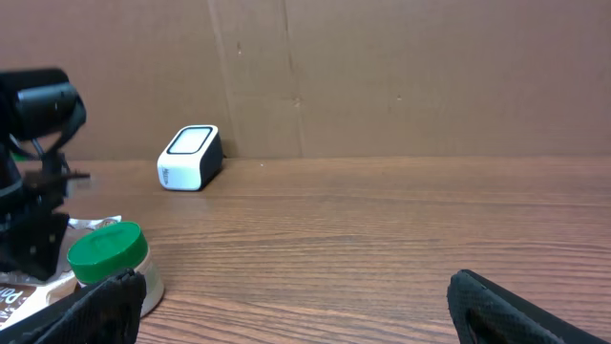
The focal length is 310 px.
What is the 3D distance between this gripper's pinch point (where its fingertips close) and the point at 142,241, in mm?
273

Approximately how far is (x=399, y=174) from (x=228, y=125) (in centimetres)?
36.8

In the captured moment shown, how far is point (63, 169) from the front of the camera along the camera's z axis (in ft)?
1.221

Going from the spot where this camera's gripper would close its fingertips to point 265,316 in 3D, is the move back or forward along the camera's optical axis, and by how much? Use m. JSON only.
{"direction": "forward", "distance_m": 0.211}

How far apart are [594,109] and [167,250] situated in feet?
2.286

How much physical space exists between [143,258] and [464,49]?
55.0 centimetres

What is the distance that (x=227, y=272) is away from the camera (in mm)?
368

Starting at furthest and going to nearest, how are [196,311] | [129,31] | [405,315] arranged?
1. [129,31]
2. [196,311]
3. [405,315]

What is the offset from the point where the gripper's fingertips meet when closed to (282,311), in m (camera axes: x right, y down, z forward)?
(-0.021, 0.106, 0.216)

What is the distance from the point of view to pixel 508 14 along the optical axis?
18.56 inches

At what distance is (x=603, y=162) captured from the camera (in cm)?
50.6

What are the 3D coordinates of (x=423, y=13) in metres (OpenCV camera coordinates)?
(0.195, -0.253, 0.497)

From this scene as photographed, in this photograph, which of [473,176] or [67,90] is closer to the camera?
[67,90]

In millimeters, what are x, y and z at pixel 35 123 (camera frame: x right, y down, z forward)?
(-263, -46, 301)

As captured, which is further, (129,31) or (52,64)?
(52,64)

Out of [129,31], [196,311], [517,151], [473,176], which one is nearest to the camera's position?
[196,311]

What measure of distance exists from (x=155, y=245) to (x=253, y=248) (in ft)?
0.479

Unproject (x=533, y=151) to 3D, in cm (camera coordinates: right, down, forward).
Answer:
(41.4, -3.5, 55.1)

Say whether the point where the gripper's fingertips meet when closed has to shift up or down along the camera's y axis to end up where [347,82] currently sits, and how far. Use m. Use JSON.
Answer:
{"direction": "up", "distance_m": 0.198}

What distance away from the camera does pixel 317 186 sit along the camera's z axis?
53.5 cm

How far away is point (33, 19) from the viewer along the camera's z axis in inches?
26.44

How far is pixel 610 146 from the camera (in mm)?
521

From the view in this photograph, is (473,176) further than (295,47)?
No

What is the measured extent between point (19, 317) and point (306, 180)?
1.330 ft

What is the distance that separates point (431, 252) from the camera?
36.1cm

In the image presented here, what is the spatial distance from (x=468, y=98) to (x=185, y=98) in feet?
1.827

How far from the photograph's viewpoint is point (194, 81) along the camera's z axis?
0.643 metres
